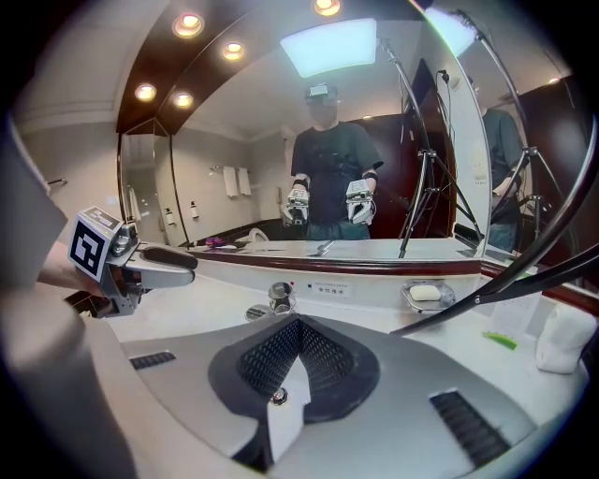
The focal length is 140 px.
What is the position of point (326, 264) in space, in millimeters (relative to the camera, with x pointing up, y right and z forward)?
(-54, 60, 328)

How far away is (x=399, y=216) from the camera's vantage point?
1.045 meters

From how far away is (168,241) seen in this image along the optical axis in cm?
105.2

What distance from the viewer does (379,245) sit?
69.6 cm

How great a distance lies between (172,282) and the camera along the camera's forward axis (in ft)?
0.506

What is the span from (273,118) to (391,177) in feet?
5.362

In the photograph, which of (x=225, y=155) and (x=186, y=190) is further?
(x=225, y=155)

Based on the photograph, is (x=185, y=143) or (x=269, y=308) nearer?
(x=269, y=308)

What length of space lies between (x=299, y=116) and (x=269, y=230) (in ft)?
5.461

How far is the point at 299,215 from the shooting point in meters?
0.688

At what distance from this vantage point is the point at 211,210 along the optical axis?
1427 millimetres

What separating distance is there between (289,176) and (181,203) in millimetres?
1343

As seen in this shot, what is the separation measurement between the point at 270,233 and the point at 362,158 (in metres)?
1.629

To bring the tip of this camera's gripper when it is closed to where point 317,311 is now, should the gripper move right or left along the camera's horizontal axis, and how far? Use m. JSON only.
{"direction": "right", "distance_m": 0.051}

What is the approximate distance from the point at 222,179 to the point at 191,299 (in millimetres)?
1556

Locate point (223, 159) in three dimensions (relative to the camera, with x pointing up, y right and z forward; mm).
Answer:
(1039, -979, 1504)

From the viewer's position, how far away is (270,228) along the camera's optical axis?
6.818 ft

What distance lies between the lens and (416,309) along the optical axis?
0.192 meters

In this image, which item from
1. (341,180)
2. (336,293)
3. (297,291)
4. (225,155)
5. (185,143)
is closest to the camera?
(336,293)

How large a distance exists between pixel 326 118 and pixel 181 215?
1.489 m

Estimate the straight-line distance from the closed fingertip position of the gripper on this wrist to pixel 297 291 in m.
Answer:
0.298

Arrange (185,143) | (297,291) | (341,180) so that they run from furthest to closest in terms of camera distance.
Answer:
(185,143), (341,180), (297,291)

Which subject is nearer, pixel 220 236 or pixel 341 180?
pixel 341 180

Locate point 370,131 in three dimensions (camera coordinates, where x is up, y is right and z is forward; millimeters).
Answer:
(1095, 689, 1105)

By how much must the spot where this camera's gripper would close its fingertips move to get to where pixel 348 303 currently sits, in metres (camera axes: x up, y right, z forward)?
(-0.105, 0.129, 0.225)

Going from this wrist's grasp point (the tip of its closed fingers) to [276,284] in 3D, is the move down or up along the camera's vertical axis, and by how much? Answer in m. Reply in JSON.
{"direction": "down", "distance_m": 0.041}

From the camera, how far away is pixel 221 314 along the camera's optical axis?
361 millimetres
